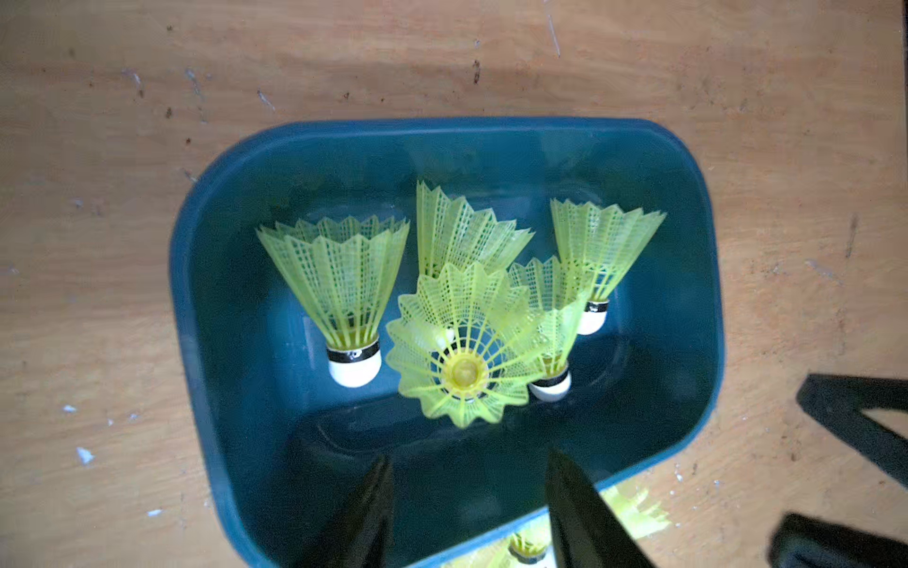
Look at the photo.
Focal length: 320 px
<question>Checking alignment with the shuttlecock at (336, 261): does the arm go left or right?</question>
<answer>Hmm, left.</answer>
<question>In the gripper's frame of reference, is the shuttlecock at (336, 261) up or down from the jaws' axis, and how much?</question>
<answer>Looks like 38 millimetres up.</answer>
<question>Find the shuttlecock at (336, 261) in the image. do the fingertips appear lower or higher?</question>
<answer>The fingertips are lower in the image.</answer>
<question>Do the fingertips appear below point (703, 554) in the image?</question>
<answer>No.</answer>
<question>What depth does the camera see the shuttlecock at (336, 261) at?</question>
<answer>Depth: 128 millimetres.</answer>
